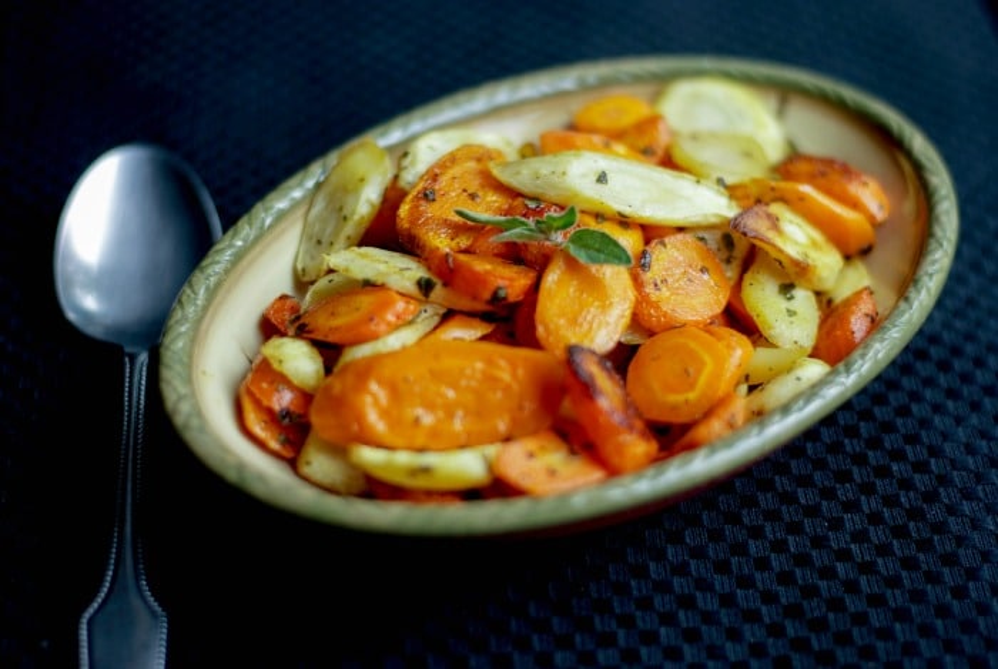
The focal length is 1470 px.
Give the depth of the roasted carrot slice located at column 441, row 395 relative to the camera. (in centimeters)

Estimated at 39.9cm.

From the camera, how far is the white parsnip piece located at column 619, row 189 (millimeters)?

It's about 444mm away.

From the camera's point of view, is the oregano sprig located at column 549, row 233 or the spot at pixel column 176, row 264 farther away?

The spot at pixel column 176, row 264 is farther.

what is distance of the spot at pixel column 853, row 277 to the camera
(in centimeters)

Depth: 46.6cm.

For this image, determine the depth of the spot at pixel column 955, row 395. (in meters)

0.479m, roughly.

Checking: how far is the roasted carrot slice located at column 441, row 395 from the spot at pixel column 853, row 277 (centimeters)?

It's about 14.9cm.

